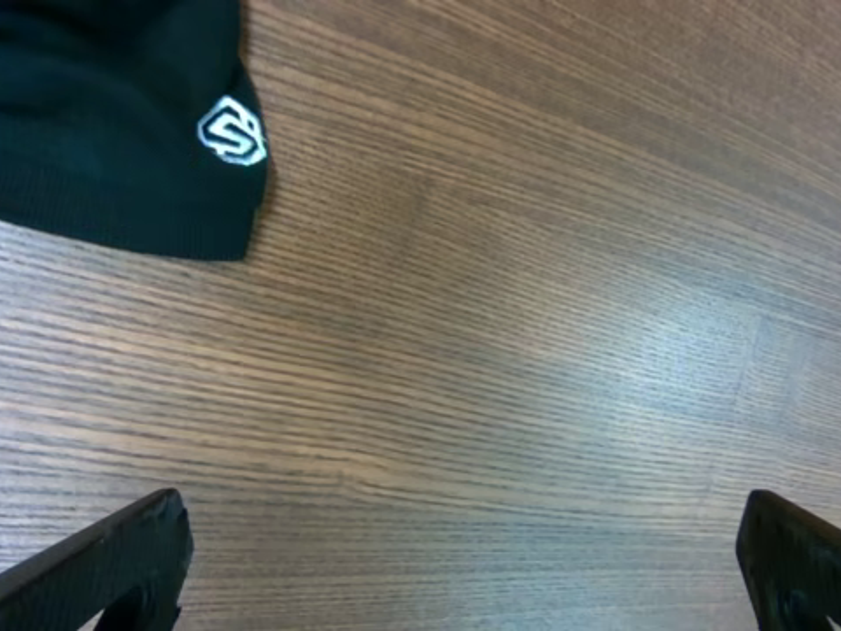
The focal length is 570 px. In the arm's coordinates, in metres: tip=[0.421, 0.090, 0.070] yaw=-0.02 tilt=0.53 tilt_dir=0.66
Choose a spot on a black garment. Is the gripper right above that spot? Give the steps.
Black garment: at (88, 132)
Going straight down, the gripper lands at: (348, 395)
Offset right in the picture: about -0.060 m
Offset up in the picture: about 0.070 m
Picture right, in the arm's axes = (cos(yaw), sin(yaw)) = (cos(-0.02), sin(-0.02)) = (1.000, -0.020)
Picture up, in the arm's axes = (-sin(yaw), cos(yaw)) = (0.020, 1.000)
Move = offset right * picture right + offset up * picture up = -0.060 * (1.000, -0.020) + 0.070 * (0.020, 1.000) = (-0.059, 0.071) m
New position = tip + move = (0.421, 0.090) + (-0.059, 0.071) = (0.362, 0.161) m
Distance to move = sqrt((-0.059)^2 + 0.071^2) = 0.092 m
Lined up (within 0.02 m)? 0.092 >= 0.02, so no
